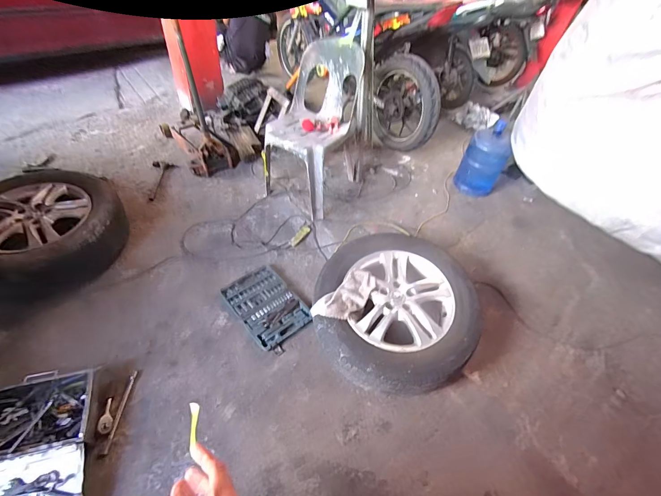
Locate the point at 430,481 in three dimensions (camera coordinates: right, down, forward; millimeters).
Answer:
(358, 834, 1186)

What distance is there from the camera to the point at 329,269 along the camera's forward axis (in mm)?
1442

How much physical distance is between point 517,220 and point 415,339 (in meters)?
1.200

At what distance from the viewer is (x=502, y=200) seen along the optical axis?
2135 millimetres

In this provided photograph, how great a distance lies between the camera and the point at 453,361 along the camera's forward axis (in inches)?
48.60

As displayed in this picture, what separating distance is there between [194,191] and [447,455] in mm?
1899

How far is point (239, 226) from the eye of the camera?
1900mm

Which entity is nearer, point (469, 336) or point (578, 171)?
point (469, 336)

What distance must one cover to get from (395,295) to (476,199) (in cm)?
126.4

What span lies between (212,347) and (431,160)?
1.989 meters

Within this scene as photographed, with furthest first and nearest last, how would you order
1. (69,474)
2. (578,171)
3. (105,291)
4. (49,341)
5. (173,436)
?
(578,171) → (105,291) → (49,341) → (173,436) → (69,474)

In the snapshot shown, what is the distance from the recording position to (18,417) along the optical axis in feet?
3.686

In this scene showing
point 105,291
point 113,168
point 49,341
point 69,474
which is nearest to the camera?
point 69,474

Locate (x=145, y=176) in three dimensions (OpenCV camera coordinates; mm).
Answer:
(-1155, -447, 2074)

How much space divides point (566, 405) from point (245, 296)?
4.782 feet

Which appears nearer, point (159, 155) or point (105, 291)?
point (105, 291)

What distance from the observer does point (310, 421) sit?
126.8 centimetres

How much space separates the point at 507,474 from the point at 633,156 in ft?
4.622

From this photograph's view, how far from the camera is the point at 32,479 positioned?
39.18 inches

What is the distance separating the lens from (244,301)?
1558mm

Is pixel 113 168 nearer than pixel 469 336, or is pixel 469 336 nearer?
pixel 469 336

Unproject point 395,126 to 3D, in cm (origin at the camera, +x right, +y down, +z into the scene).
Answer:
(47.2, -89.0, 241.7)

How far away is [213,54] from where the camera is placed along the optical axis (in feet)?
7.778
